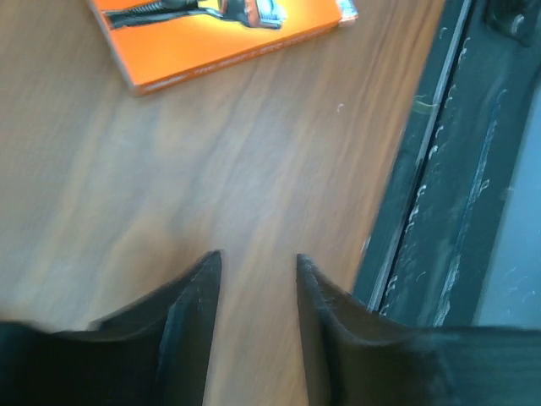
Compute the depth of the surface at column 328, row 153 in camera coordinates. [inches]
~11.3in
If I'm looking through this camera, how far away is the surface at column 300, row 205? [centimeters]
~27.6cm
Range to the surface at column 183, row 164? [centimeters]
~24.3cm
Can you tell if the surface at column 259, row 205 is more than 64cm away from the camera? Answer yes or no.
No
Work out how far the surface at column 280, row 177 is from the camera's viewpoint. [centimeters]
~27.0cm
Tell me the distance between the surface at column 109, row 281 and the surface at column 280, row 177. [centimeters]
~14.7cm
